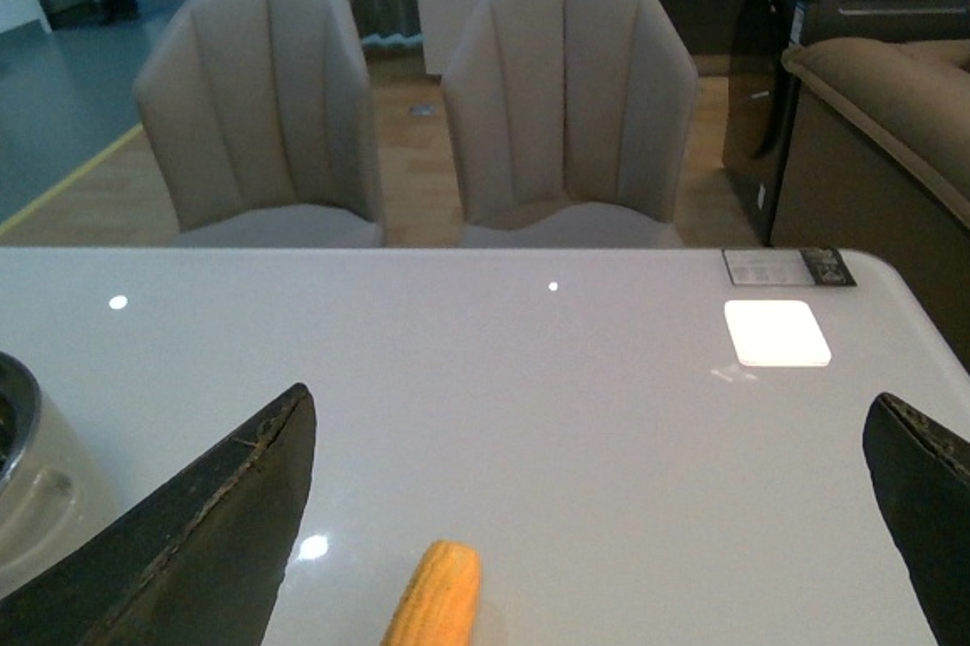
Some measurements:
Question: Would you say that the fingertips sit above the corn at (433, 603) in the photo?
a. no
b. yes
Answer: b

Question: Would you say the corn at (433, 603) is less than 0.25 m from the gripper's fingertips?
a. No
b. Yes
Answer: a

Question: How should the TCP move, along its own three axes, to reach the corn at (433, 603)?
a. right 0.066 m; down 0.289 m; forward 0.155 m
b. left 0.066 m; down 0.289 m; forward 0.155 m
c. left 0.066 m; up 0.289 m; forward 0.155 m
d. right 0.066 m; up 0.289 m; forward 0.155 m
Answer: b

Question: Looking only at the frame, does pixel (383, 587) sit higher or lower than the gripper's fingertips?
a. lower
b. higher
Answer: a

